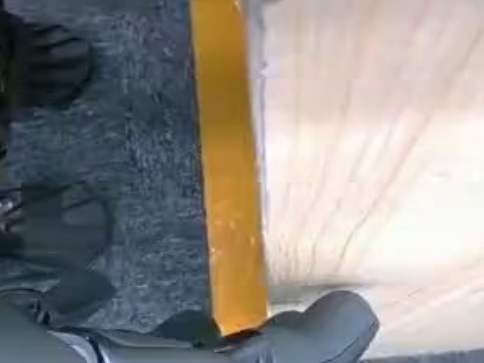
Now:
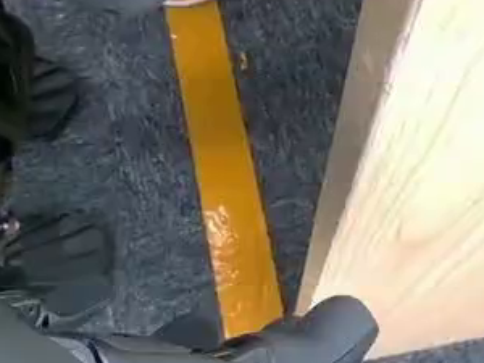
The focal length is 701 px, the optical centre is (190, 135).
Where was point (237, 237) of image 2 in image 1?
[236, 223]
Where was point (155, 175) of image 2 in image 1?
[161, 154]
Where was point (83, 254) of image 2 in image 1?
[82, 225]
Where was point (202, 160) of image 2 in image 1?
[208, 144]
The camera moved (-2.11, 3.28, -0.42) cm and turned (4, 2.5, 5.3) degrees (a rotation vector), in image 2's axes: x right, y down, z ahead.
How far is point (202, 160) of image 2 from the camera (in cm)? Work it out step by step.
In image 1: (208, 144)
Lens distortion: small
Without the rotation = (208, 144) rotated by (-4, -2.5, -5.3) degrees = (180, 193)
Shift in y = 193 - 160 = 33 px
Pixels from centre = 193 - 135 = 58 px
Depth = (focal length * move down - pixels from centre * move ahead) / shift = (701 * 3.28 - 58 * (-0.42)) / 33 = (2299.28 - (-24.36)) / 33 = 2323.64 / 33 = 70.4 cm
